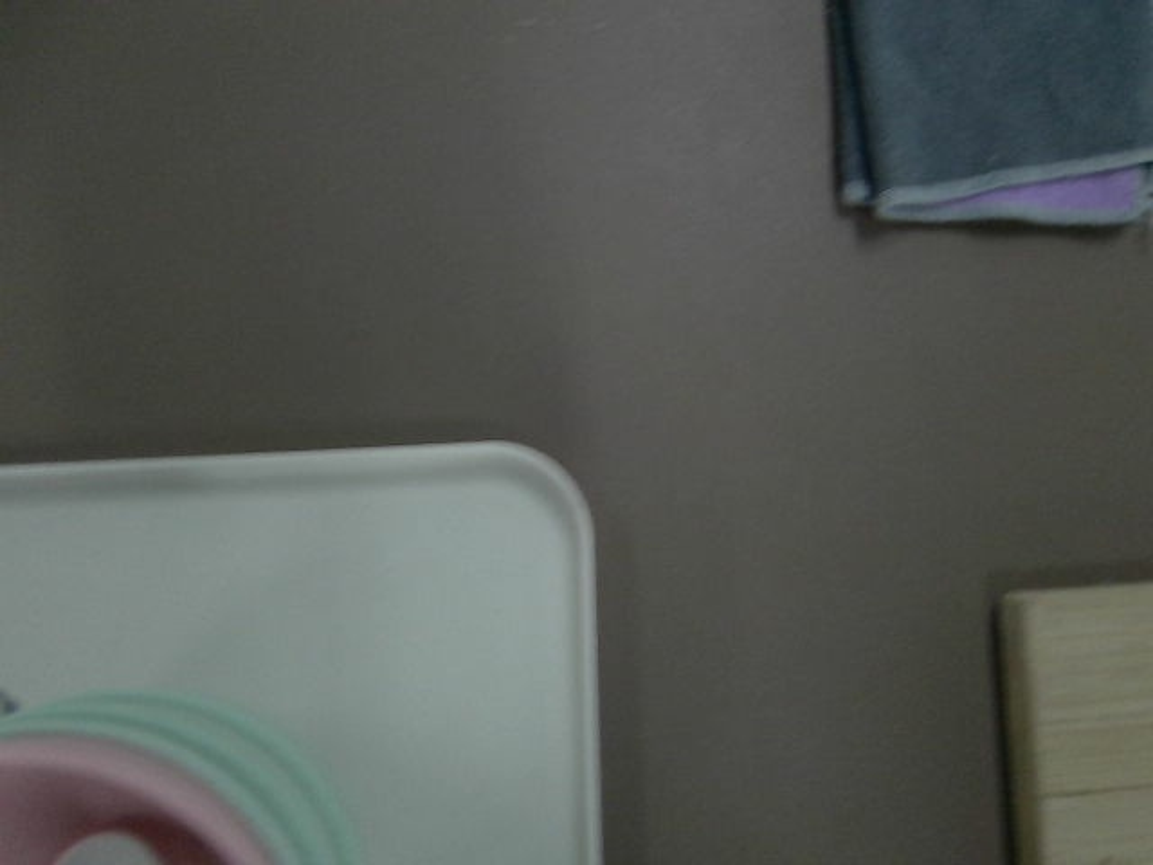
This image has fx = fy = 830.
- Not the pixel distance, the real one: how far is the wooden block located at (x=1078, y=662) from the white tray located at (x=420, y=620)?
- 22.4 centimetres.
